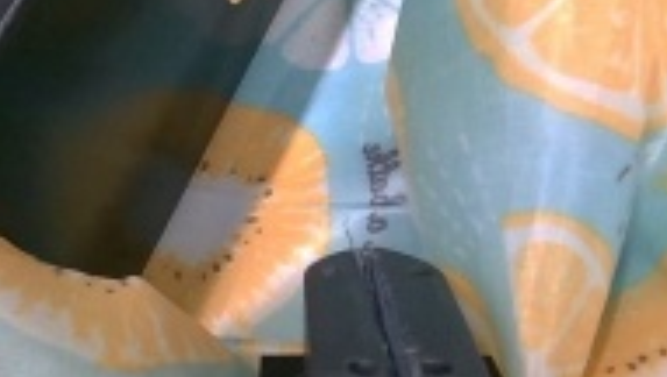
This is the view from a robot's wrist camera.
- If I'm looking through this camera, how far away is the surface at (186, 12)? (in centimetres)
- About 11.3 centimetres from the camera.
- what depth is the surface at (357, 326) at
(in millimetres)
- 85 millimetres, roughly.
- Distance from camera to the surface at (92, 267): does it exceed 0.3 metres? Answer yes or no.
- no
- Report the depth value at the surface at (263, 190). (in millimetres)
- It's about 128 millimetres away.
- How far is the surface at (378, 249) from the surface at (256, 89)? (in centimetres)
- approx 4.9 centimetres
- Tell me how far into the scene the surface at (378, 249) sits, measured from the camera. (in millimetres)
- It's about 99 millimetres away.
